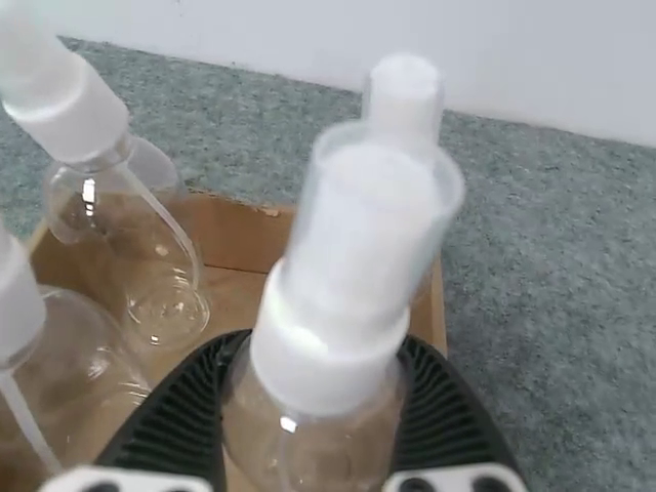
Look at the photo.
Which is closer to the camera if you compare pixel (530, 332) and pixel (391, 377)?
A) pixel (391, 377)
B) pixel (530, 332)
=> A
Along the optical axis, what's the offset from pixel (625, 438) to pixel (294, 103)?
A) 30.4 cm
B) 18.7 cm
C) 11.5 cm
D) 7.0 cm
=> C
How far does the camera sit from pixel (637, 202)?
A) 19.1 cm
B) 27.6 cm
C) 13.3 cm
=> B
how far away is pixel (637, 202) from pixel (391, 377)
A) 35.8 cm
B) 16.7 cm
C) 24.5 cm
D) 52.4 cm
=> C
Which has more distance from the camera: pixel (473, 339) or pixel (583, 24)?
A) pixel (473, 339)
B) pixel (583, 24)
=> B
Distance from pixel (583, 24) to pixel (530, 332)?
A) 17.1 cm
B) 3.5 cm
C) 5.9 cm
D) 10.0 cm
=> A
Length of the straight line joining pixel (625, 438) and pixel (294, 103)?
A) 26.4 cm
B) 17.6 cm
=> A
